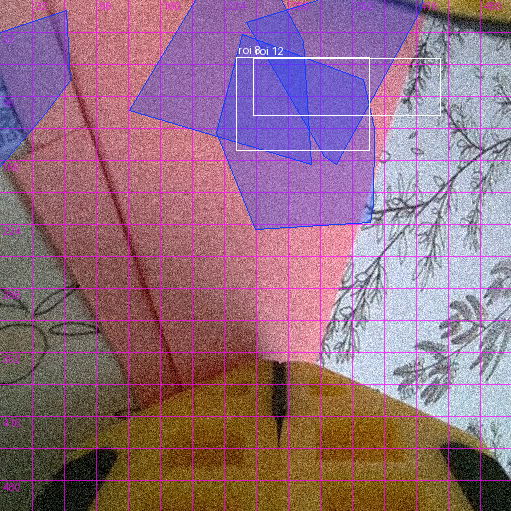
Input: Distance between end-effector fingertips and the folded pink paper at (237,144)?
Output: 4.4 cm.
